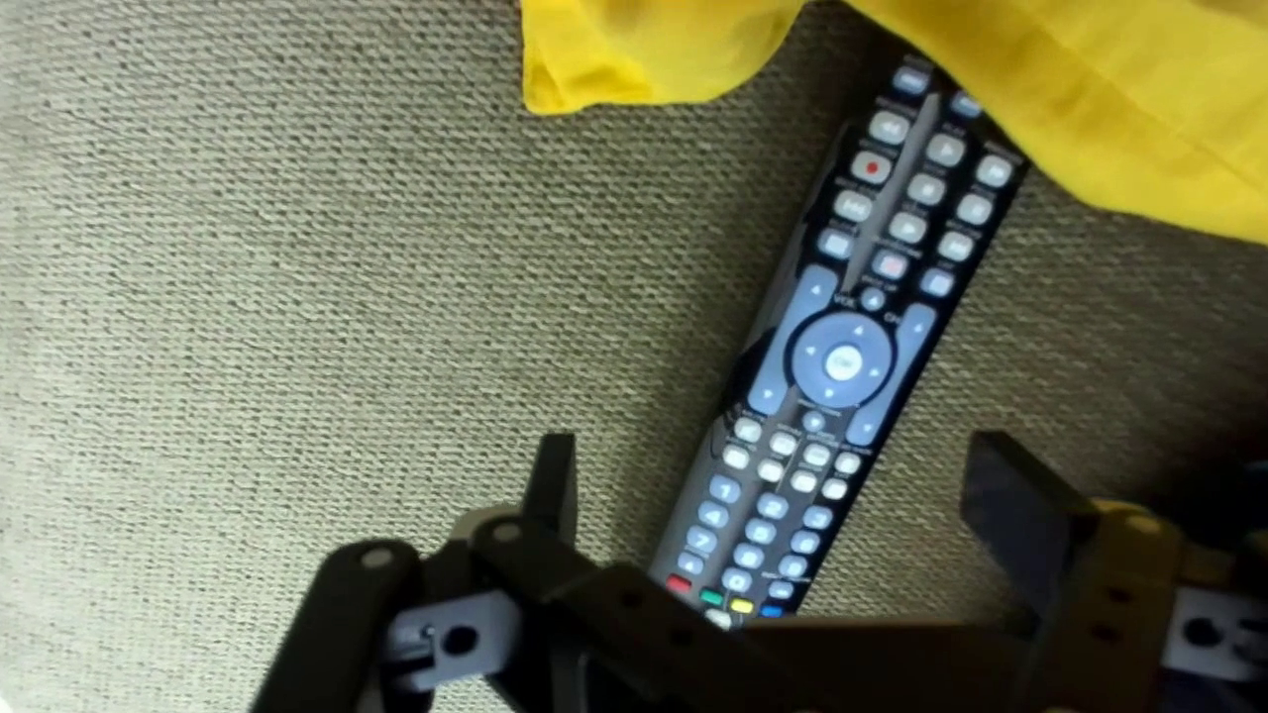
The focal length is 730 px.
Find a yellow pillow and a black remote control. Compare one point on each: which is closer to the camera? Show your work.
Yellow pillow: at (1138, 108), depth: about 14.8 cm
Black remote control: at (842, 343), depth: about 19.0 cm
Compare the depths: 14.8 < 19.0
Closer: yellow pillow
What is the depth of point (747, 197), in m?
0.194
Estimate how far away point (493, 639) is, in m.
0.115
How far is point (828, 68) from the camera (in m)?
0.183
